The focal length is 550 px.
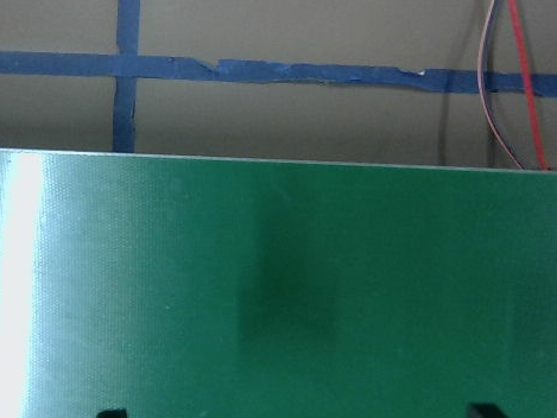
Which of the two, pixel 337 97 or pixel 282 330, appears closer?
pixel 282 330

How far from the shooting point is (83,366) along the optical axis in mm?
187

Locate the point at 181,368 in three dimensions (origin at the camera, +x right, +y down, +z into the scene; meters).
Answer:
(-0.033, 0.055, 0.186)

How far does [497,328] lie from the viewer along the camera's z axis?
182mm

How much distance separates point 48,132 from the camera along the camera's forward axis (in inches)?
9.85

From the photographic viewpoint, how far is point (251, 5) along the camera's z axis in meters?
0.244

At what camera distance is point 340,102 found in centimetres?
24.6

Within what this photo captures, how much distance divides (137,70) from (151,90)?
11mm

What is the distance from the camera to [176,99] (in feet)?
0.813

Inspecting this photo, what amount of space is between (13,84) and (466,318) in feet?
0.711

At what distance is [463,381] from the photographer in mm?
183

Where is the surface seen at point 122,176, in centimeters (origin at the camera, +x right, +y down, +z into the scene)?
(-5.2, -1.1, 18.1)

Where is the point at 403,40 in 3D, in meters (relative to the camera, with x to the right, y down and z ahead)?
(0.054, -0.073, 0.243)

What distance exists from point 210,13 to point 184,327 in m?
0.141

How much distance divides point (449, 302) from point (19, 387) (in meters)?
0.150

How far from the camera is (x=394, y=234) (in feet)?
0.592

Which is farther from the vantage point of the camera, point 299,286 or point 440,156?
point 440,156

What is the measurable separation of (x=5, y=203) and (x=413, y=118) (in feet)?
0.554

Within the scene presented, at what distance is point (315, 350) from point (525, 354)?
0.069 meters

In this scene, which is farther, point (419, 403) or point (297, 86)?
point (297, 86)

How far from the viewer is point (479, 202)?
178 millimetres
